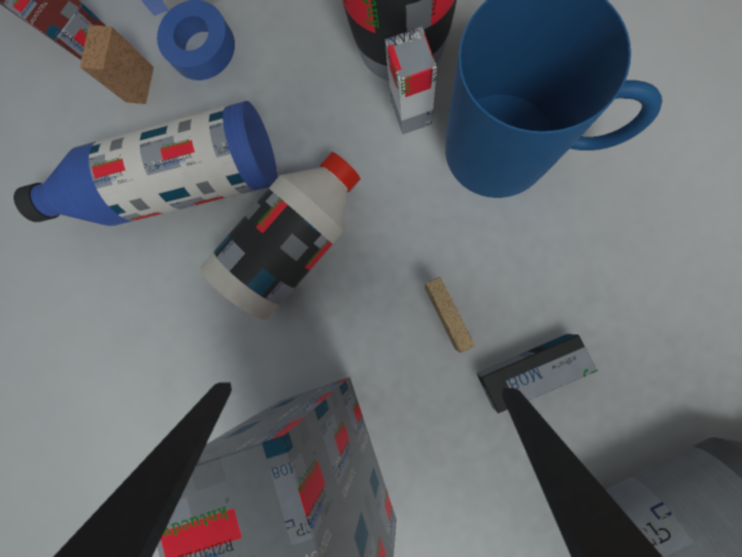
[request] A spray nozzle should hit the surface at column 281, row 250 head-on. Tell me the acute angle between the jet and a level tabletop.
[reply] ~60°
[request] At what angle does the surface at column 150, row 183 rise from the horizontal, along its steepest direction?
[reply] ~40°
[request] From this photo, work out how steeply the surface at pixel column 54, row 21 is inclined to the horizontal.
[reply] ~0°
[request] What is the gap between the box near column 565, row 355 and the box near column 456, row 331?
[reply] ~0.023 m
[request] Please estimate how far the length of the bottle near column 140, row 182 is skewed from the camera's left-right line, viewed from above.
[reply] ~12°
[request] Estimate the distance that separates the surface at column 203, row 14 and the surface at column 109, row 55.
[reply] ~0.085 m
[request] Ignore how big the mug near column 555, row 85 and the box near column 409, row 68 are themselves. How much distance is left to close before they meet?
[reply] ~0.014 m
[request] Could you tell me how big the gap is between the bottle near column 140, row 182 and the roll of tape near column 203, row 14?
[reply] ~0.060 m
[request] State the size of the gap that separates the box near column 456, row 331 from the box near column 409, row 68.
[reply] ~0.127 m
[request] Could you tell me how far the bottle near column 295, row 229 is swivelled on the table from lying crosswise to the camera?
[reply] ~49°
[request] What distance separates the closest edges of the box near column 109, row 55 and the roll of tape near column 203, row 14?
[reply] ~0.017 m
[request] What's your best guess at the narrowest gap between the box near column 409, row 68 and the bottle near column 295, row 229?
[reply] ~0.056 m
